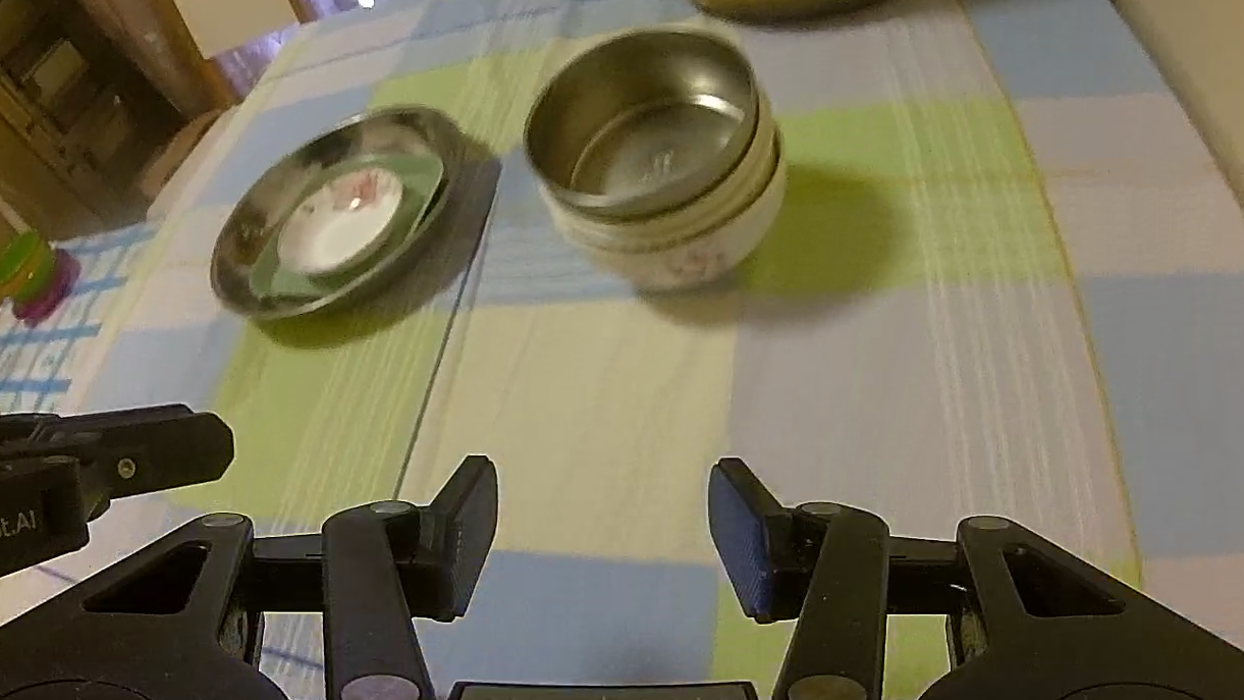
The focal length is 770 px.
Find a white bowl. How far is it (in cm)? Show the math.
Pixel: (697, 261)
Endpoints: (619, 275), (783, 201)
Size in the image = sqrt((783 - 619)^2 + (275 - 201)^2) = 180 px
True size ≈ 8.8 cm
Depth = focal length * true size / size in the image = 770 * 8.8 / 180 = 37.6 cm
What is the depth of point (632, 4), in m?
0.65
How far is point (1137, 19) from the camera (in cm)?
43.2
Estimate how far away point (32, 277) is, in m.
1.23
